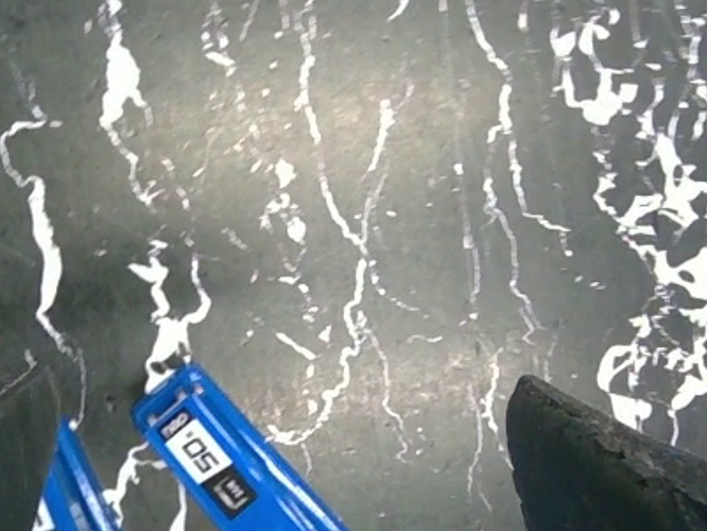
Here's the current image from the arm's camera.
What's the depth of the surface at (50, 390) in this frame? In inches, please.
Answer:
5.7 inches
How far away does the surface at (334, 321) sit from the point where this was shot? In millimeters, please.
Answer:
299 millimeters
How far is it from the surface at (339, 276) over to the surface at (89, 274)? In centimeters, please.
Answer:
9.5 centimeters
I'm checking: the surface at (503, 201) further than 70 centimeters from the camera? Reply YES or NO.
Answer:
NO
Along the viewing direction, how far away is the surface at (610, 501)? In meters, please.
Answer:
0.102 meters
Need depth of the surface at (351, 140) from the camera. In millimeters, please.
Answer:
295 millimeters
